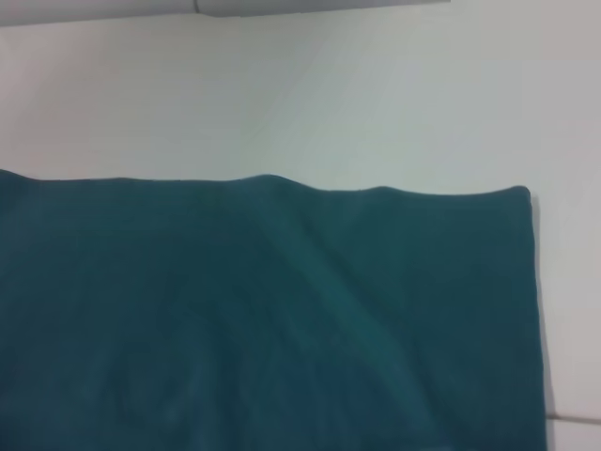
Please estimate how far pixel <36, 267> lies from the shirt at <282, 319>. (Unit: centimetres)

Roughly 21.4 cm.

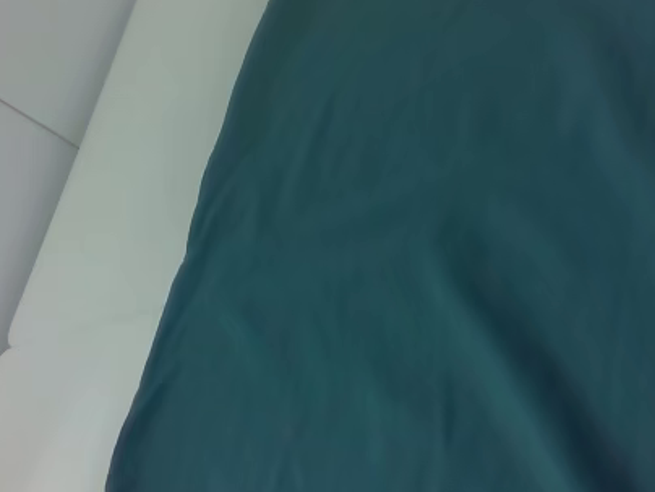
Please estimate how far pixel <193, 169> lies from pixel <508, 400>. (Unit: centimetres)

Roughly 40.2 cm.

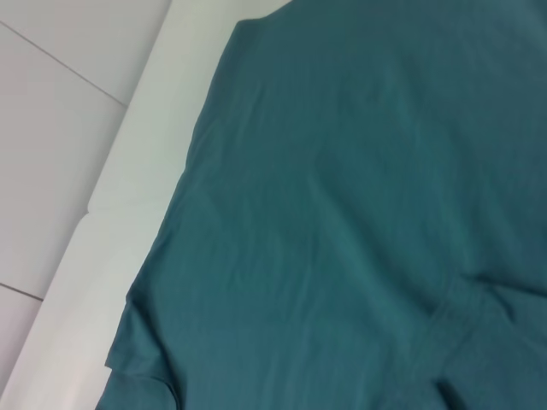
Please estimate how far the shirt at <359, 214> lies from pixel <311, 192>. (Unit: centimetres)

Roughly 7.0 cm.

